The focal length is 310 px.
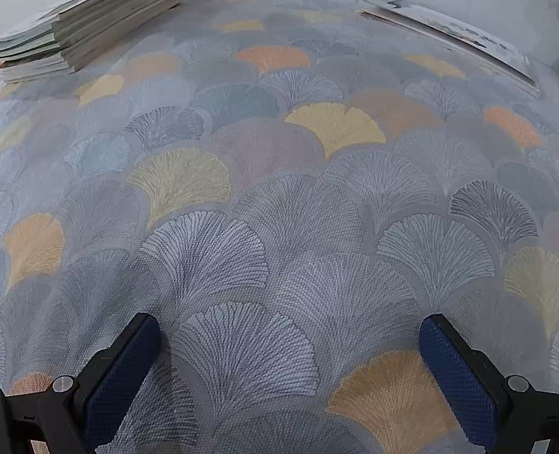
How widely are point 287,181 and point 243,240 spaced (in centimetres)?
3.2

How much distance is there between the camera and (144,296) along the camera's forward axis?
9.6 cm

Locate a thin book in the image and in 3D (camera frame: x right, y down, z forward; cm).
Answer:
[449, 36], at (17.7, -20.0, 24.0)

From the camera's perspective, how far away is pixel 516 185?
4.75 inches

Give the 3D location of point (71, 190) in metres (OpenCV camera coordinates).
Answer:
(-0.099, -0.018, 0.122)

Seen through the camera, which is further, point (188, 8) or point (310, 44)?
point (188, 8)

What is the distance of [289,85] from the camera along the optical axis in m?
0.161

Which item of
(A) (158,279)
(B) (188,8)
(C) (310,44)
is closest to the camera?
(A) (158,279)

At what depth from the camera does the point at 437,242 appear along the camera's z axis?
104mm

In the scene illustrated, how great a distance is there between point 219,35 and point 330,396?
0.253 meters

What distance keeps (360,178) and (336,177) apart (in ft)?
0.033

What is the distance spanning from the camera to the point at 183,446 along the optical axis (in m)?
0.070

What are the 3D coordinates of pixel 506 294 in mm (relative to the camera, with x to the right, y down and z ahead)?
(85, 25, 91)

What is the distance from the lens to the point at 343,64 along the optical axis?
0.177 meters

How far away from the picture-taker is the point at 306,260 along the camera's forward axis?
10.3 centimetres

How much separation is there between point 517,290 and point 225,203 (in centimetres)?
12.0

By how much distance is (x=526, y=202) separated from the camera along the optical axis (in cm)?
11.5

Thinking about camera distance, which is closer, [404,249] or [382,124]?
[404,249]
